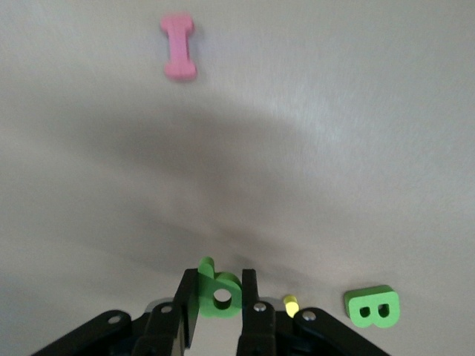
tool tip to the yellow scrap at <291, 302> = 7.3 cm
